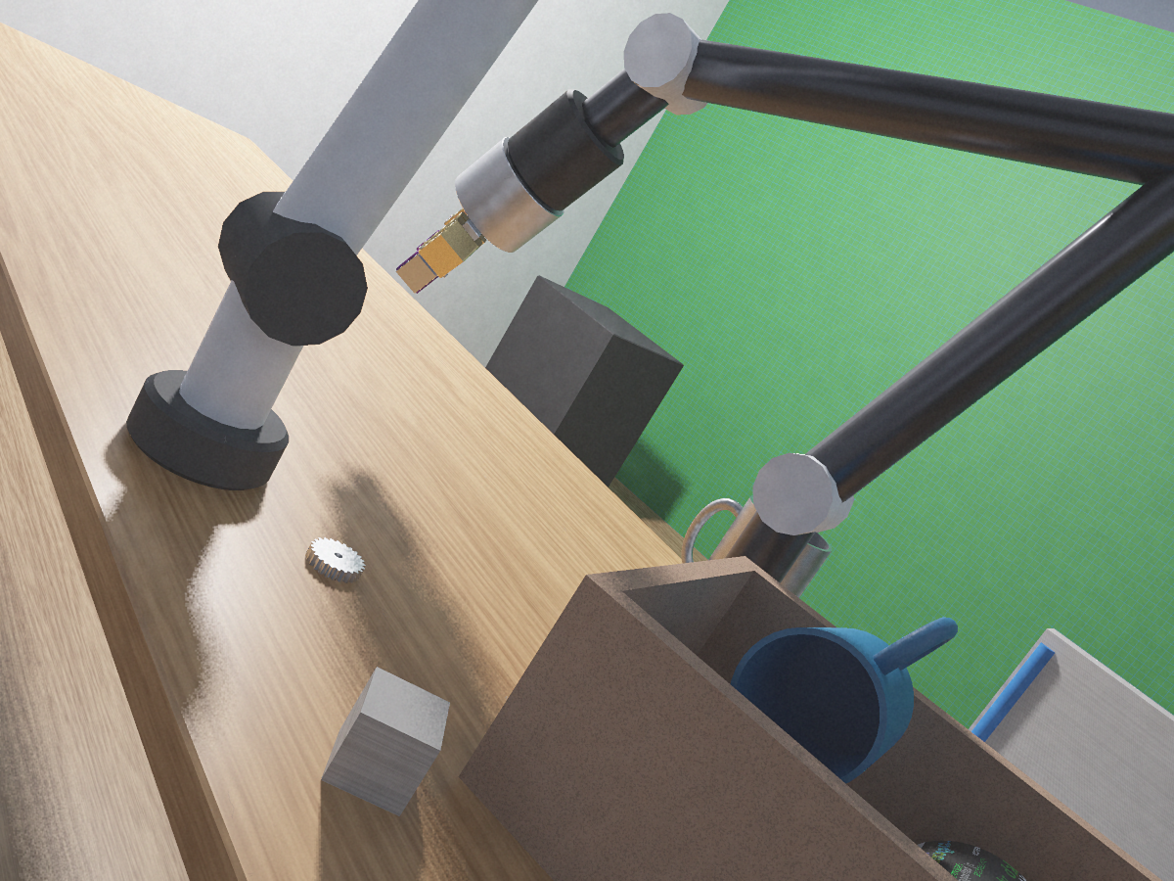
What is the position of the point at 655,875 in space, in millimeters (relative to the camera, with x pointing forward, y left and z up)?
(410, -29, -183)

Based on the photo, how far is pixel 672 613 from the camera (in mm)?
518

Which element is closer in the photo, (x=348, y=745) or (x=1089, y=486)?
(x=348, y=745)

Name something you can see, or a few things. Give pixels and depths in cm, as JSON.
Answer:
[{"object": "gear", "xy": [335, 560], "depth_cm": 56.7}]

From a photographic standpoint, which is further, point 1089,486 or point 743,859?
point 1089,486

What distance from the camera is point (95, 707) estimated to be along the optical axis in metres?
1.548

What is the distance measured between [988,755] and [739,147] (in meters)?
4.112

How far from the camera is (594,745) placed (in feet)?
1.404

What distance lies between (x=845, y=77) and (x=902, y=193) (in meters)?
3.442

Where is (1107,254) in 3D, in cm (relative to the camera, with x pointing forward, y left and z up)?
(55.8, -29.8, 10.7)

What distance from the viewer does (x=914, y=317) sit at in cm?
371.4

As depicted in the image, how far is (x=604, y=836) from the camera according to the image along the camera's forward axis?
0.423 m

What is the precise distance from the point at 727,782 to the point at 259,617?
246 mm

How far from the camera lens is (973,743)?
0.524 m

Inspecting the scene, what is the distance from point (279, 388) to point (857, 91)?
0.413m

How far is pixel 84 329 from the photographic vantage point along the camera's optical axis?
2.239 feet

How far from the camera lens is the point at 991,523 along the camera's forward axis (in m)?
3.424

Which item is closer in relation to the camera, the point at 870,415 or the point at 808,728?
the point at 808,728
